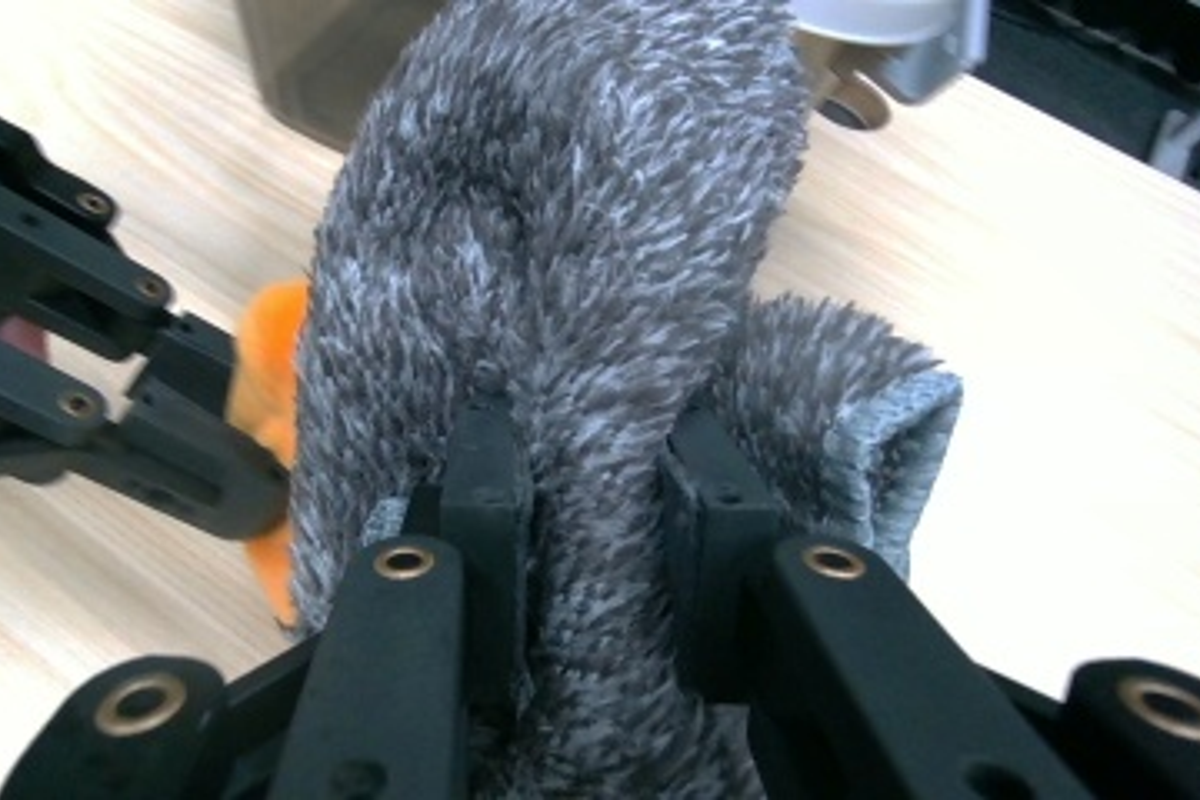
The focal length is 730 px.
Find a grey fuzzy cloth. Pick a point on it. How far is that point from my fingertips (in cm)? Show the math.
Where the fingertips would meet: pixel (572, 456), depth ≈ 11.2 cm
Grey fuzzy cloth: pixel (578, 218), depth ≈ 9.0 cm
Ahead = object depth − fingertip depth = 9.0 − 11.2 = -2.2 cm
Right of the fingertips ≈ -0.1 cm
Down from the fingertips ≈ -3.1 cm
Straight-line distance = √(ahead² + right² + down²) = √((-2.2)² + (-0.1)² + (-3.1)²) = 3.8 cm
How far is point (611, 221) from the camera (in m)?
0.088
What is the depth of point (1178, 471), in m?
0.289
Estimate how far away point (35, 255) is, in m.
0.135
